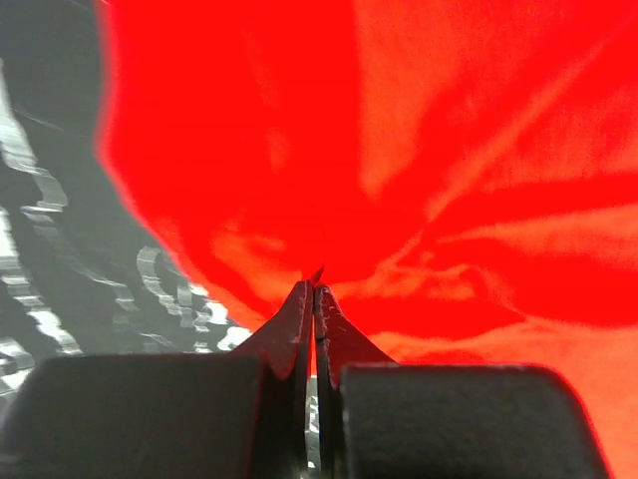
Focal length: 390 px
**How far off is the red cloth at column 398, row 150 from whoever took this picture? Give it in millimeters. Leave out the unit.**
153

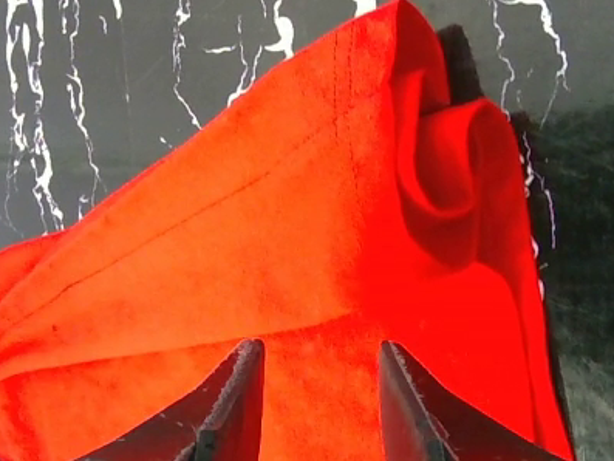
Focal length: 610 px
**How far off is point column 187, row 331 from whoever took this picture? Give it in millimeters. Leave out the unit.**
239

